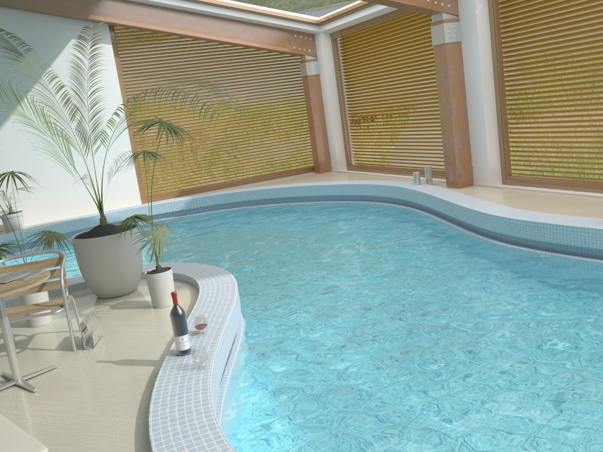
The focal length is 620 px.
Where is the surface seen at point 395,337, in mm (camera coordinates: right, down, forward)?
(732, 871, 4877)

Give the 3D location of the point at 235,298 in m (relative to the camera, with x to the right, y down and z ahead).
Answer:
(-0.56, 0.62, 5.33)

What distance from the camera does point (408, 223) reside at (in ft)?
29.3

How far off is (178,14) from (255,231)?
17.6ft

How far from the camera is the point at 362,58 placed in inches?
511

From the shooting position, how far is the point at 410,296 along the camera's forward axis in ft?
19.0

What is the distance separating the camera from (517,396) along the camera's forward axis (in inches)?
147

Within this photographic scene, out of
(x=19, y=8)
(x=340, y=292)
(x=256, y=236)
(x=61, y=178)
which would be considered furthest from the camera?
(x=61, y=178)

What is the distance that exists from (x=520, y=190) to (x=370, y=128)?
16.5 ft

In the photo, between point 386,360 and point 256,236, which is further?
point 256,236

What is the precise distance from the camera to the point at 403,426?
11.8 feet

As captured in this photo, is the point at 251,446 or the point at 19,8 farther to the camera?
the point at 19,8

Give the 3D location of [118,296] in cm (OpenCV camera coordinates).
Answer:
(-182, 70, 618)

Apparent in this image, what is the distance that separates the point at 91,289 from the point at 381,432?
12.2 feet

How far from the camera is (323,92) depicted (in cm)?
1385

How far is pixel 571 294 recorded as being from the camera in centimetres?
527

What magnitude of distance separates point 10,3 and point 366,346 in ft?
32.8

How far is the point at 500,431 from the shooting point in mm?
3405

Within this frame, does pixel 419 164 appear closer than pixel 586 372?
No

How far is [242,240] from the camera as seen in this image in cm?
931

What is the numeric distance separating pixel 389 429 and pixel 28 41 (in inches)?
432

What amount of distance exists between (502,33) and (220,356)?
7.07m

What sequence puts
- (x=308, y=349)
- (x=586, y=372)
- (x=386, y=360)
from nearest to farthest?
1. (x=586, y=372)
2. (x=386, y=360)
3. (x=308, y=349)
